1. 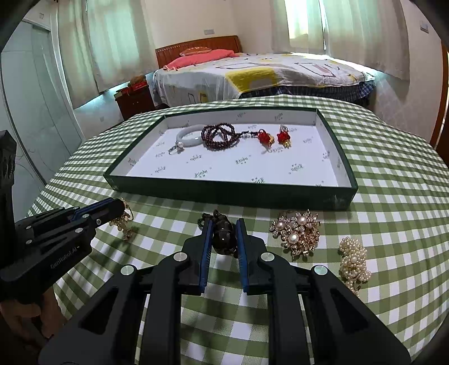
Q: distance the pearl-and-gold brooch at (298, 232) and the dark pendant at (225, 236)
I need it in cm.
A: 7.1
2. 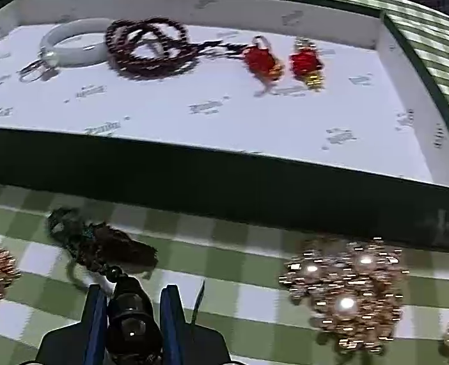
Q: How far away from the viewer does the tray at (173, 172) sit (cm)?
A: 15.0
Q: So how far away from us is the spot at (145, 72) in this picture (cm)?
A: 24.3
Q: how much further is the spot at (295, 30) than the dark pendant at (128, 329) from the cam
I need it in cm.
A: 20.0
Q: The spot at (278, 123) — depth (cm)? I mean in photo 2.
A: 21.6
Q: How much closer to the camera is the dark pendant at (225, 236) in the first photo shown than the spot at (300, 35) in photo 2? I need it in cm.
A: 19.7
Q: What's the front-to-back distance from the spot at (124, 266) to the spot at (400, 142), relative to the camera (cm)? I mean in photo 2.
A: 7.1
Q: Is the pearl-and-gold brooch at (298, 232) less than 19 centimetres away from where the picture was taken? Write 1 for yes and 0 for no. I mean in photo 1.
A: 1
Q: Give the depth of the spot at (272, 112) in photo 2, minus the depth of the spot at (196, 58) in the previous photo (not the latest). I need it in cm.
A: -149.6
